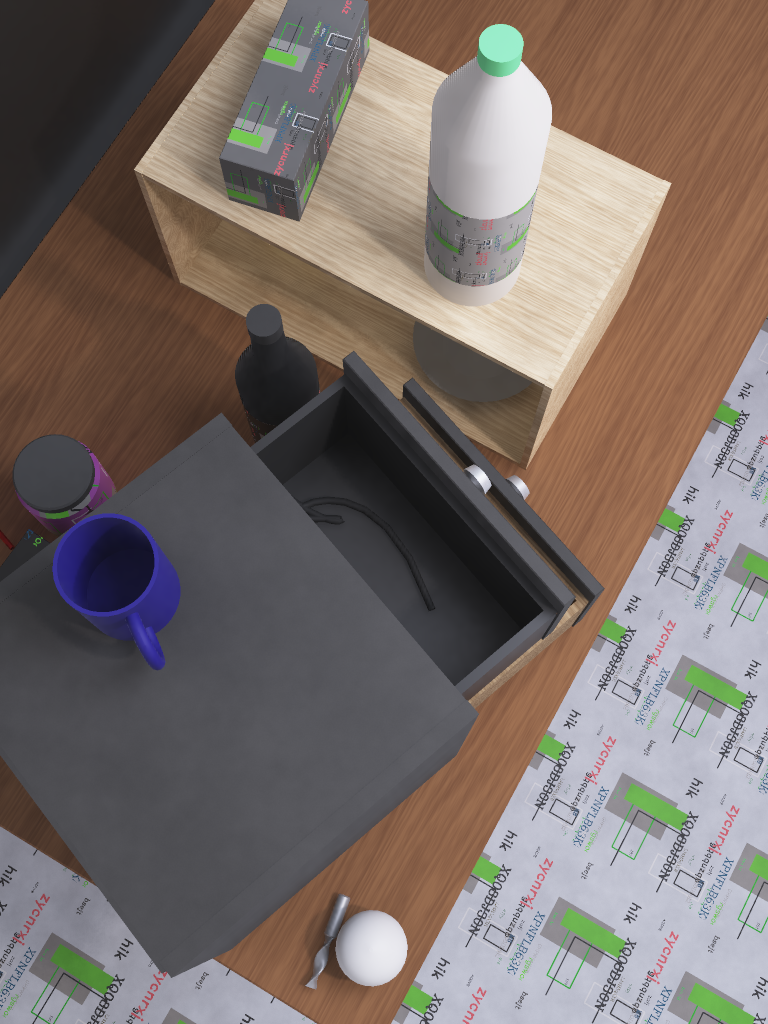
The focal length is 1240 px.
- How far does the camera sit from the jar at <60, 481>?
[A] 7.3 feet
[B] 4.0 feet
- [B]
- Nearer to camera: the ball at <371, 948>, or the spot at <697, 16>?
[A] the spot at <697, 16>
[B] the ball at <371, 948>
- [B]
- Tell me the distance from the viewpoint to the spot at <329, 662>.
[A] 3.0 feet
[B] 5.5 feet
- [A]
- How far off is the spot at <329, 662> from the ball at <371, 948>?
[A] 1.1 feet
[B] 2.2 feet
[C] 4.4 feet
[D] 0.6 feet
- [A]
- What distance is the bottle at <273, 372> from the camera at?
[A] 2.4 feet
[B] 3.6 feet
- [B]
- Tell which is farther away: the spot at <556, 839> or the spot at <475, 190>.
[A] the spot at <475, 190>
[B] the spot at <556, 839>
- [B]
- Which is farther from the spot the photo was taken from, the spot at <620, 930> or the spot at <377, 340>?
[A] the spot at <620, 930>
[B] the spot at <377, 340>
- [A]
- How far does the spot at <39, 17> lie from the point of view of this shot?
[A] 6.8 feet
[B] 4.0 feet
- [B]
